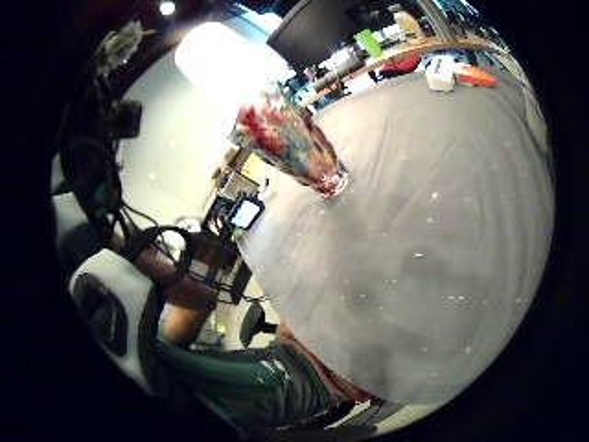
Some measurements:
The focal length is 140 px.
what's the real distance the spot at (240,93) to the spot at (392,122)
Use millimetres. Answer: approx 3777mm
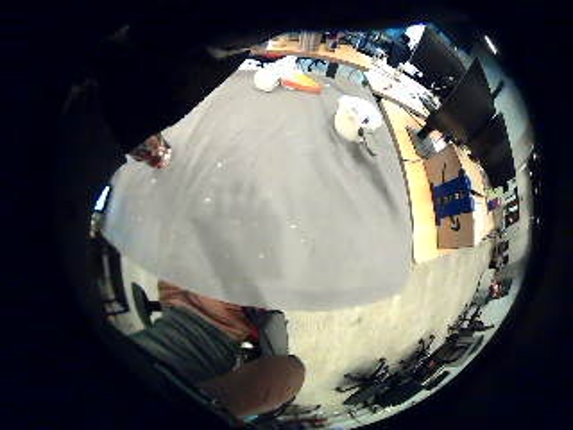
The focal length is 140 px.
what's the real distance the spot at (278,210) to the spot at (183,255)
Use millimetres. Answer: approx 225mm
